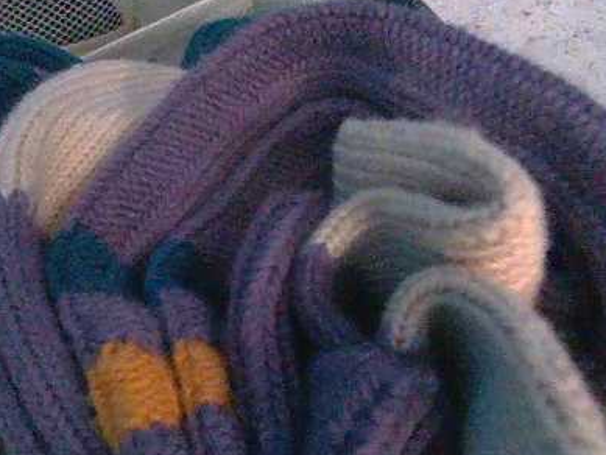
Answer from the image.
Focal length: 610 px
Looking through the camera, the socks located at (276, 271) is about 7 centimeters away.
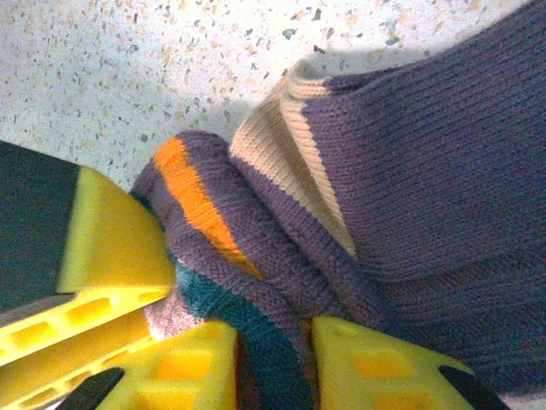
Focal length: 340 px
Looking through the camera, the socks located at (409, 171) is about 8 centimeters away.
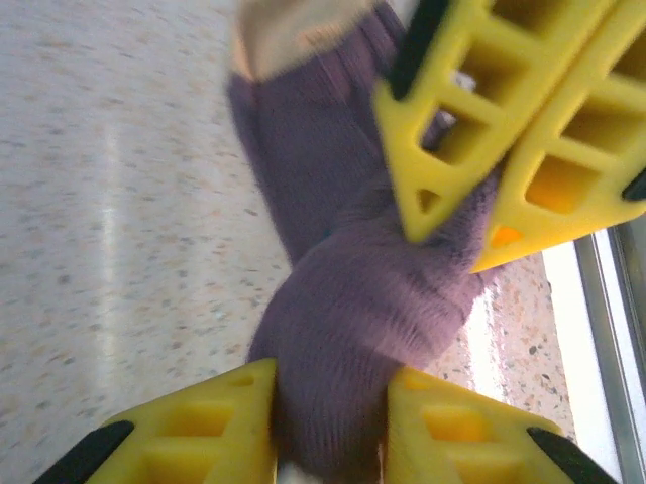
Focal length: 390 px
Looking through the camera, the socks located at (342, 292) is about 8 centimeters away.
